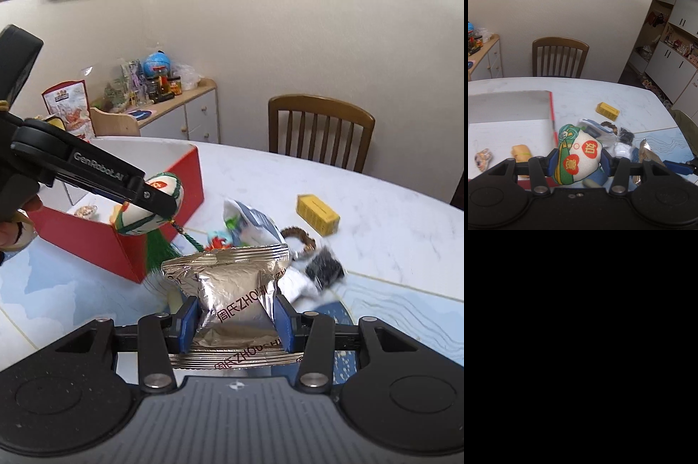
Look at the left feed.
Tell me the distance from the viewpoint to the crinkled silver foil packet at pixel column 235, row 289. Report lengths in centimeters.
It's 13.8 cm away.
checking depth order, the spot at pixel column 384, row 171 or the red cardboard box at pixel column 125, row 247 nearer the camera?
The red cardboard box at pixel column 125, row 247 sits closer.
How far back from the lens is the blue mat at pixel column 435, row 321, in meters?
Maybe 0.271 m.
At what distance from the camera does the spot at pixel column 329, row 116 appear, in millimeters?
I'd say 968 mm.
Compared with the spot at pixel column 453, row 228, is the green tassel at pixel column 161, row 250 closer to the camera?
Yes.
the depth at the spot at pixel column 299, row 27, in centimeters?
Maybe 85.1 cm.
